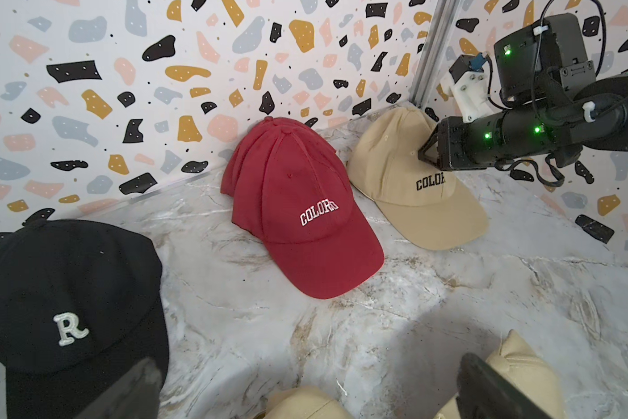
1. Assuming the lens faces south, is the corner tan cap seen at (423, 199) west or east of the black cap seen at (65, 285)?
West.
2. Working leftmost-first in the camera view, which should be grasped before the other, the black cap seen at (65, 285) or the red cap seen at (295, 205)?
The black cap.
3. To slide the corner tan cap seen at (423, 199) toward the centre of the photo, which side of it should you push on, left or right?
Right.
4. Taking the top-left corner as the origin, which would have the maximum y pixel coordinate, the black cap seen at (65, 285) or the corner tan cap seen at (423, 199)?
The black cap.
